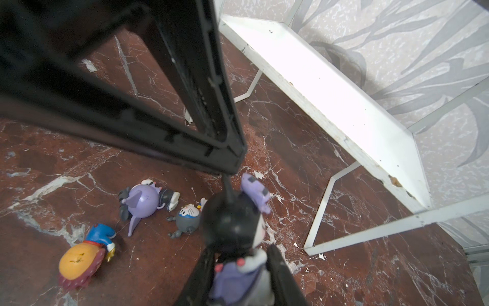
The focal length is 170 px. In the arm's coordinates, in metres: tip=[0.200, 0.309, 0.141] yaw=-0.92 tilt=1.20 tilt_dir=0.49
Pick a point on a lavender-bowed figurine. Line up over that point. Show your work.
Lavender-bowed figurine: at (141, 199)
Going straight down, the gripper lands at: (236, 252)
Gap right in the picture: about -0.069 m
Gap up in the picture: about 0.063 m
Picture right, in the arm's axes = (cos(yaw), sin(yaw)) = (cos(-0.92), sin(-0.92)) = (0.606, -0.796)
Picture up, in the arm's axes = (-sin(yaw), cos(yaw)) = (0.796, 0.606)
Move = gap right * picture right + gap up * picture up = -0.069 * (0.606, -0.796) + 0.063 * (0.796, 0.606) = (0.008, 0.093) m
Target = tip + move = (0.200, 0.309) + (0.008, 0.093) = (0.208, 0.402) m
Length of the move = sqrt(0.008^2 + 0.093^2) = 0.093 m
Lined up already (within 0.02 m)? 0.093 >= 0.02, so no
